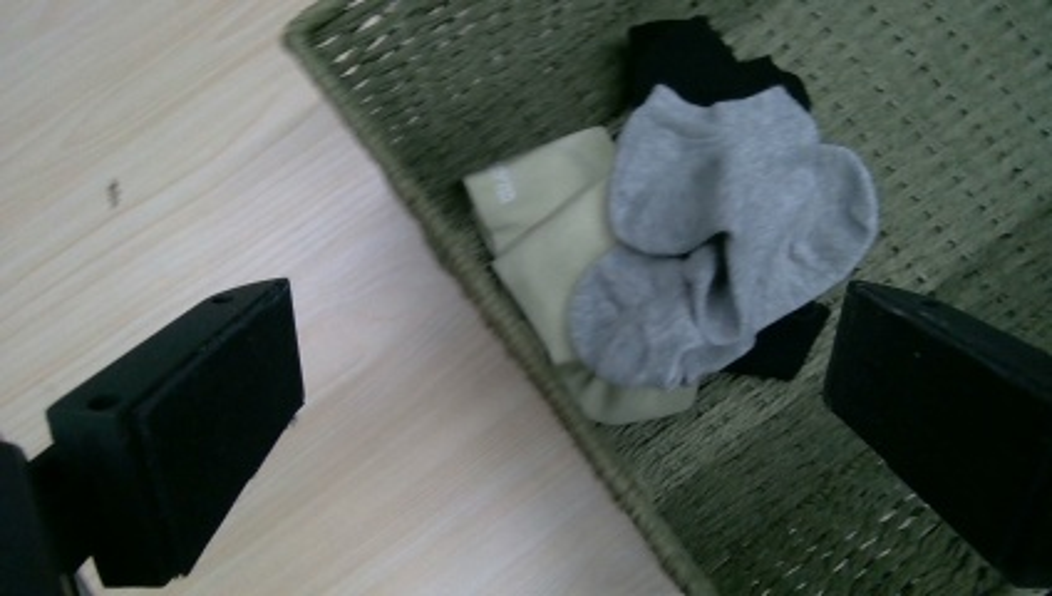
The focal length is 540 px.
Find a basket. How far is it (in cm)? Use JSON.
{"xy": [772, 512], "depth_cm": 25.3}
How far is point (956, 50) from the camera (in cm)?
28.5
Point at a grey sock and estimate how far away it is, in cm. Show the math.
Location: (772, 239)
Endpoints: (613, 213), (835, 285)
Apparent size = √((835 − 613)² + (285 − 213)²) = 233 px
True size ≈ 9.9 cm
Distance = focal length × true size ÷ apparent size = 540 × 9.9 ÷ 233 = 22.9 cm
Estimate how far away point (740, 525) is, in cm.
25.3
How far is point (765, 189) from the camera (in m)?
0.230
